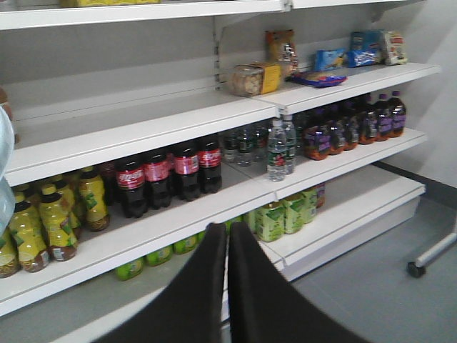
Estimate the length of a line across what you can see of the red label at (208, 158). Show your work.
Physical span ≈ 7.4 cm
Edge pixels: (198, 160), (221, 157)
Span in the image = √((221 - 198)² + (160 - 157)²) = 23 px
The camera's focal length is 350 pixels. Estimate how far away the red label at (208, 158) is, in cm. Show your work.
Distance = focal length × physical span / span in the image = 350 × 7.4 / 23 = 112.6 cm
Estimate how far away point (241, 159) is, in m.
1.398
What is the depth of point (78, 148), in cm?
81.8
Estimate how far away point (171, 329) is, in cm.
6.1
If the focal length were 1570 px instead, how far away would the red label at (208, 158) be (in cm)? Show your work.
Distance = focal length × physical span / span in the image = 1570 × 7.4 / 23 = 505.1 cm
